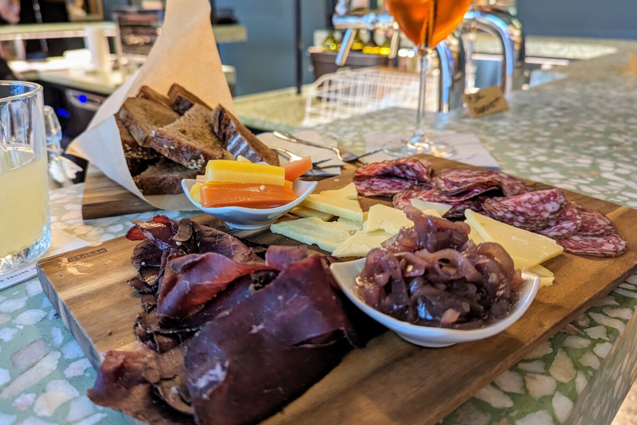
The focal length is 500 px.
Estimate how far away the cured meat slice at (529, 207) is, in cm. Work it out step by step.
Opposite edges: (485, 211), (565, 198)
Physical size: about 5.1 cm
Apparent size = sqrt((565 - 485)^2 + (211 - 198)^2) = 81 px
Distance = focal length * physical size / apparent size = 500 * 5.1 / 81 = 31.5 cm
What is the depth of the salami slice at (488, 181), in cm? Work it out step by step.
Opposite edges: (432, 182), (530, 186)
Physical size: about 7.4 cm
Apparent size = sqrt((530 - 432)^2 + (186 - 182)^2) = 98 px
Distance = focal length * physical size / apparent size = 500 * 7.4 / 98 = 37.8 cm
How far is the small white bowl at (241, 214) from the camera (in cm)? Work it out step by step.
Opposite edges: (181, 185), (316, 185)
Physical size: about 9.2 cm
Apparent size = 316 - 181 = 135 px
Distance = focal length * physical size / apparent size = 500 * 9.2 / 135 = 34.1 cm
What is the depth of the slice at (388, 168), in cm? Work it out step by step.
Opposite edges: (354, 172), (431, 177)
Physical size: about 6.2 cm
Apparent size = sqrt((431 - 354)^2 + (177 - 172)^2) = 77 px
Distance = focal length * physical size / apparent size = 500 * 6.2 / 77 = 40.3 cm
